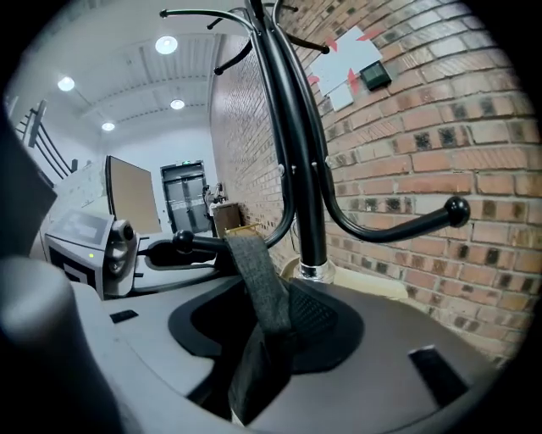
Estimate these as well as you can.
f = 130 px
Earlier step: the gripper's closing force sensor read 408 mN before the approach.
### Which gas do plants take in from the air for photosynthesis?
Carbon dioxide

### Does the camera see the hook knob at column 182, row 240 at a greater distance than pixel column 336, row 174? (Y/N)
N

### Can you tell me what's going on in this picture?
A wrist or gripper camera looks up at a coat stand near a brick wall, with a dark fabric strip in front and ceiling lights overhead.

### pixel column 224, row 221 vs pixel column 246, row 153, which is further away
pixel column 224, row 221

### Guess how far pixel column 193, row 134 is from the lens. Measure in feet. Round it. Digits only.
14

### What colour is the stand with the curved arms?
Black

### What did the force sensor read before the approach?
It read 408 mN.

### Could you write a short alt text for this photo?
A fisheye view of a coat rack with curved hooks beside a brick wall in a bright room.

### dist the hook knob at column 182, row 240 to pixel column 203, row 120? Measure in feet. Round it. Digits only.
21

